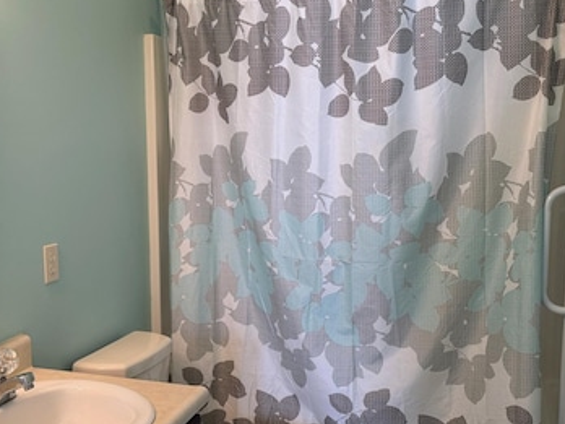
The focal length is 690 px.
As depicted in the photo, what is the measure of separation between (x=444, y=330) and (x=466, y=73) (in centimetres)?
83

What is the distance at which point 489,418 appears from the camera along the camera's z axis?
2.36 metres

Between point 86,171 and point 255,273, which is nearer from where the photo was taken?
point 86,171

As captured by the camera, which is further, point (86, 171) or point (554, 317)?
point (554, 317)

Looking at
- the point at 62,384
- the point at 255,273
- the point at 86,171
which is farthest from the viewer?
the point at 255,273

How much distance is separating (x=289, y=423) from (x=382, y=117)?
1.15 m

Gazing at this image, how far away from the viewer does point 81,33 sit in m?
2.07

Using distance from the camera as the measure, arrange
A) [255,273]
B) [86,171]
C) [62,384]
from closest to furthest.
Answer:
1. [62,384]
2. [86,171]
3. [255,273]

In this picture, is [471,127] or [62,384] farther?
[471,127]

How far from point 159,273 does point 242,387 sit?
0.53 metres

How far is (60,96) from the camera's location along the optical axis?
1.96 m

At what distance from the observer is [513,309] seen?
7.52 ft

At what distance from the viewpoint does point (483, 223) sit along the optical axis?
2311 millimetres

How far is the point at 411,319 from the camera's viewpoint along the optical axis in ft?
7.84

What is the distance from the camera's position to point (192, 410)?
158 cm

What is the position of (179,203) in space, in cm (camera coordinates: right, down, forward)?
(-38, -3, 252)

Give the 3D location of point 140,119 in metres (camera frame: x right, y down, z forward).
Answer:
(-0.52, -0.34, 2.48)

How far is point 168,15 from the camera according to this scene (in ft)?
8.15

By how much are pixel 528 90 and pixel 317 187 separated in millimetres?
710

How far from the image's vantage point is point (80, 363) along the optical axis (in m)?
1.98

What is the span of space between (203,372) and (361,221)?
0.83 meters

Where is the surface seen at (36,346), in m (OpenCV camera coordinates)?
(-0.70, 0.38, 1.87)

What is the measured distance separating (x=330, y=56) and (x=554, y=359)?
144 cm
